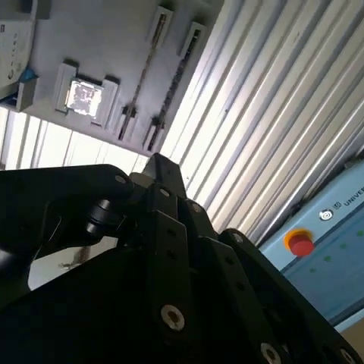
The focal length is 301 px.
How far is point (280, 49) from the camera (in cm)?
32.0
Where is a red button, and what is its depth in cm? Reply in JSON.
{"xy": [300, 242], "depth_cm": 38.3}
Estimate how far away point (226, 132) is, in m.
0.366
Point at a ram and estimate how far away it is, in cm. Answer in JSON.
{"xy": [174, 76], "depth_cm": 32.8}
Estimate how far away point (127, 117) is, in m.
0.328
